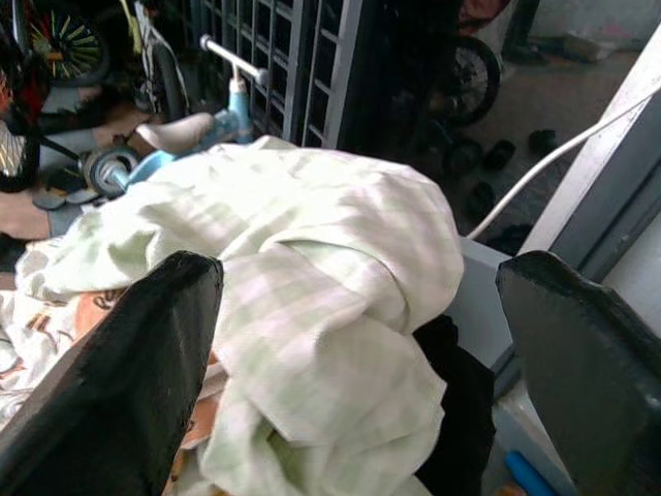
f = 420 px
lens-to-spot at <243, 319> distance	170 millimetres
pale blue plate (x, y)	no pale blue plate visible
